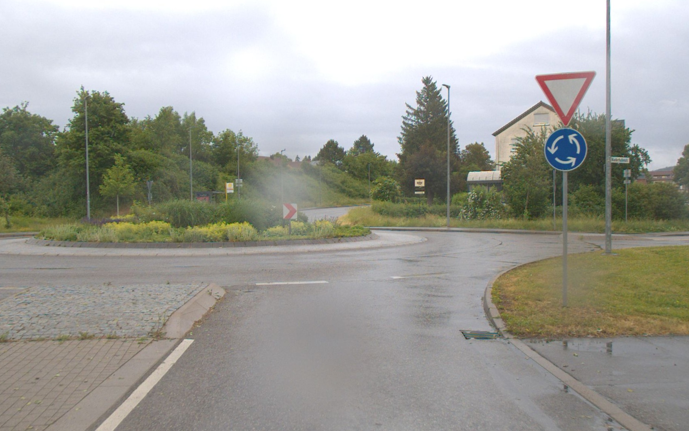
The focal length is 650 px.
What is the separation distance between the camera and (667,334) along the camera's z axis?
8.12 m

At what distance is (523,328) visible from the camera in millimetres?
8375

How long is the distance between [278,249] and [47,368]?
43.0 feet

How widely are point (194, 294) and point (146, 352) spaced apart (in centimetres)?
343

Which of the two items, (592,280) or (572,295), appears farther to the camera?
(592,280)

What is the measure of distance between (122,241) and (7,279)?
7.52 metres

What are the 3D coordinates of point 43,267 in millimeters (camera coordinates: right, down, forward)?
(-7407, 1216, 15954)

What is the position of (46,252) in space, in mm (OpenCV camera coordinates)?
(-8819, 1049, 19220)

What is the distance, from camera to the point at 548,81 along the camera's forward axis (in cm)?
948

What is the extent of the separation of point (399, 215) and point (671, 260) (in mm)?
30945

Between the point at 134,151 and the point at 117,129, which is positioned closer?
the point at 117,129

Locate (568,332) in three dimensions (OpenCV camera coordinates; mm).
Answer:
(2831, 1411, 8280)

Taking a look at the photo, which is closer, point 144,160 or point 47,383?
point 47,383

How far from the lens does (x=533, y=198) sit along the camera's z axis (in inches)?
1650

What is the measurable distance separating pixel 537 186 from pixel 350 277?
92.8ft

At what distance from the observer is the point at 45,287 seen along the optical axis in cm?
1141

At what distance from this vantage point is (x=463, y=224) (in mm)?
39200

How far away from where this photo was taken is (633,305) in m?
9.55

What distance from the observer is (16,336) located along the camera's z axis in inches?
300

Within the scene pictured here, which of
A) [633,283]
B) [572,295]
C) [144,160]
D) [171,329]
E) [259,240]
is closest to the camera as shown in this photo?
[171,329]

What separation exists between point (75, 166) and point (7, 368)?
53.4m

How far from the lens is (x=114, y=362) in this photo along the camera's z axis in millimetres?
6519

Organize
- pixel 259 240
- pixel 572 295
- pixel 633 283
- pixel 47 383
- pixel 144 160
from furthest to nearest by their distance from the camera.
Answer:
1. pixel 144 160
2. pixel 259 240
3. pixel 633 283
4. pixel 572 295
5. pixel 47 383
